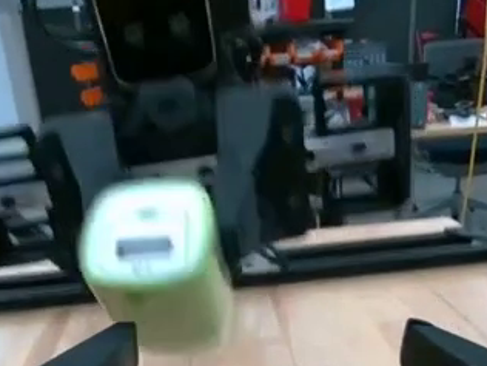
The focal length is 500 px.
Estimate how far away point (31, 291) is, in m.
0.612
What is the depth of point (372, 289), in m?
0.579
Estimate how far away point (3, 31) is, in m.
4.481
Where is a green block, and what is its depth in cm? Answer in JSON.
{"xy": [156, 267], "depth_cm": 10.2}
